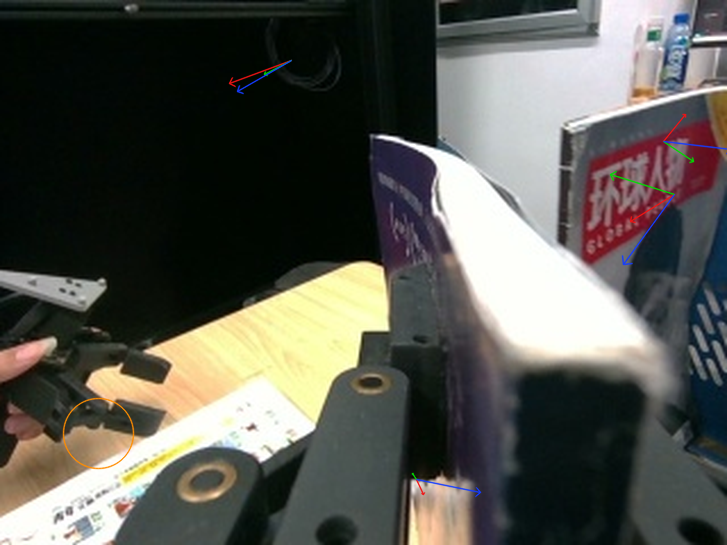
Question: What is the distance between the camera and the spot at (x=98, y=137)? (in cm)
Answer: 134 centimeters

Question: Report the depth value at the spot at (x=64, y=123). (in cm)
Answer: 128 centimeters

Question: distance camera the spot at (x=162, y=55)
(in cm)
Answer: 136 centimeters

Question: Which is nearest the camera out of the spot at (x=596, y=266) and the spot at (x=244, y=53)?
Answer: the spot at (x=596, y=266)

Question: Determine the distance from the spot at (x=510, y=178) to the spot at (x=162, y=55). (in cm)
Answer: 114 centimeters

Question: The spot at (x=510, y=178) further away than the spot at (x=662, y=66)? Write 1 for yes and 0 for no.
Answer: 1

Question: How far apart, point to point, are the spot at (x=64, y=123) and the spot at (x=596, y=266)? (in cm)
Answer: 140 centimeters

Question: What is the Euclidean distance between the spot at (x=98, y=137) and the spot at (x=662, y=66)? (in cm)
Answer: 155 centimeters

